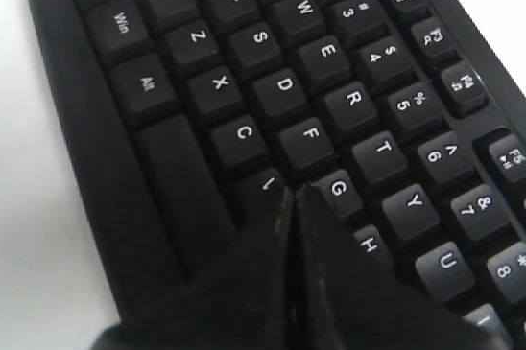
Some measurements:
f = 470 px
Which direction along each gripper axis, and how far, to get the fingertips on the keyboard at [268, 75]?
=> left: 0.007 m, up: 0.030 m and forward: 0.051 m
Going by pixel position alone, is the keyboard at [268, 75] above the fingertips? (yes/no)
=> yes
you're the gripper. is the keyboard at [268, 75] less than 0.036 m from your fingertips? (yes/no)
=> no
